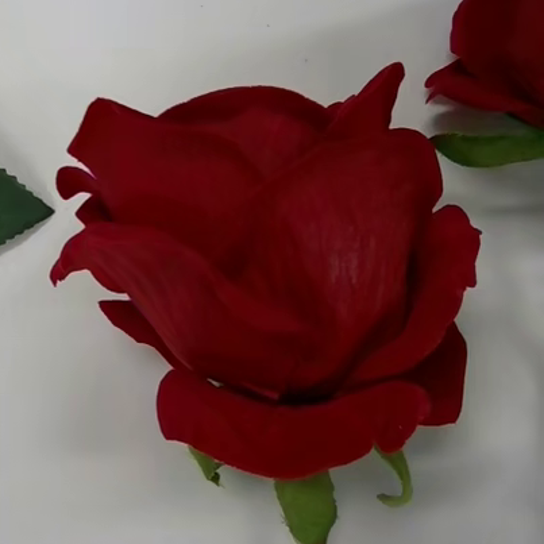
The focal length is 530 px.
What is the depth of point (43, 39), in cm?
16.1
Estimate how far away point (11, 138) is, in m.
0.158
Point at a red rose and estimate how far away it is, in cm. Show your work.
Location: (293, 285)
Edge pixels: (245, 88), (292, 478)
Size in the image = √((292 - 245)² + (478 - 88)²) = 393 px
Real size ≈ 6.7 cm
Distance = focal length × real size / size in the image = 530 × 6.7 / 393 = 9.0 cm
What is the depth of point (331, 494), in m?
0.090
